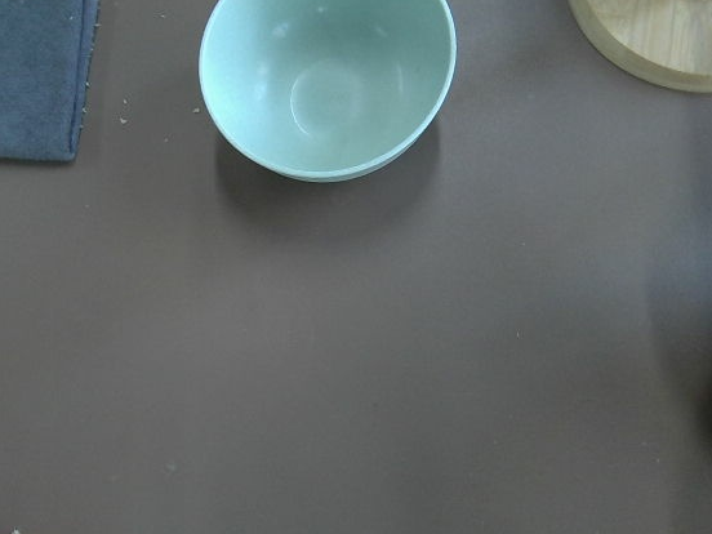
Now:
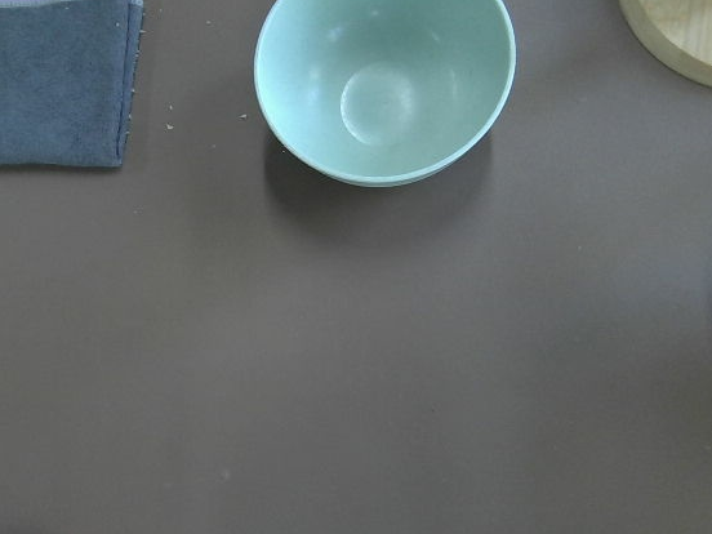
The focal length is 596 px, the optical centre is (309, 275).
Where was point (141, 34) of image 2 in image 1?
[96, 27]
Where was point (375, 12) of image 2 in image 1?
[325, 7]
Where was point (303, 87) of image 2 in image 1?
[252, 81]
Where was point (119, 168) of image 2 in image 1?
[72, 161]
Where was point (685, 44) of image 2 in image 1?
[630, 42]
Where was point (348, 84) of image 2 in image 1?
[298, 80]
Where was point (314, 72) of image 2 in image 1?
[262, 68]
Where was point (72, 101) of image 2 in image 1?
[26, 94]
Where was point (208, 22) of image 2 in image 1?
[163, 16]
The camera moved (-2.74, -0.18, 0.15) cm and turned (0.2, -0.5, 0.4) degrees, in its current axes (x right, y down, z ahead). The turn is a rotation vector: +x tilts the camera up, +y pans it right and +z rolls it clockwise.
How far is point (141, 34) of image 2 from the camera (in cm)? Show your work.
Match in image 1: (96, 27)
Lens distortion: small
Without the rotation = (96, 27) rotated by (-0.2, 0.5, -0.4) degrees = (100, 32)
Parallax in x = 100 - 141 = -41 px
Pixels from centre = 100 - 309 = -209 px
Depth = (focal length * move right - pixels from centre * move ahead) / parallax = (596 * (-2.74) - (-209) * 0.15) / (-41) = (-1633.04 - (-31.35)) / (-41) = -1601.69 / (-41) = 39.1 cm
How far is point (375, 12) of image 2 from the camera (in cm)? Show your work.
Match in image 1: (325, 7)
Lens distortion: small
Without the rotation = (325, 7) rotated by (-0.2, 0.5, -0.4) degrees = (328, 9)
Parallax in x = 328 - 375 = -47 px
Pixels from centre = 328 - 309 = 19 px
Depth = (focal length * move right - pixels from centre * move ahead) / parallax = (596 * (-2.74) - 19 * 0.15) / (-47) = (-1633.04 - 2.85) / (-47) = -1635.89 / (-47) = 34.8 cm
